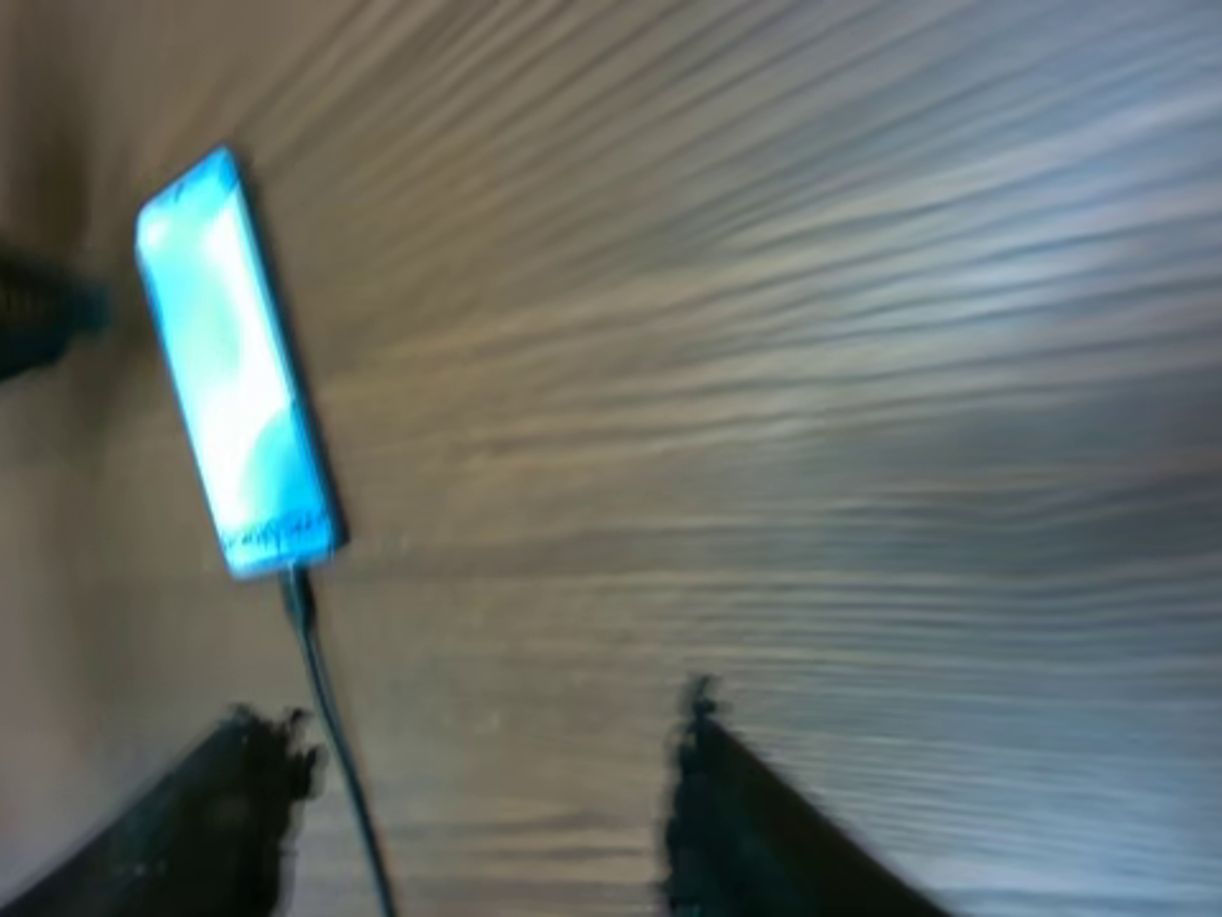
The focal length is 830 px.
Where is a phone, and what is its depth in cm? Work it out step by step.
Pixel: (271, 495)
Opposite edges: (178, 178), (288, 565)
Apparent span = √((288 - 178)² + (565 - 178)²) = 402 px
Actual span ≈ 15.9 cm
Distance = focal length · actual span / apparent span = 830 · 15.9 / 402 = 32.8 cm
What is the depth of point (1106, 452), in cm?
17.2
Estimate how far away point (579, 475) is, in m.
0.250
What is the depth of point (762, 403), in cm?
21.4
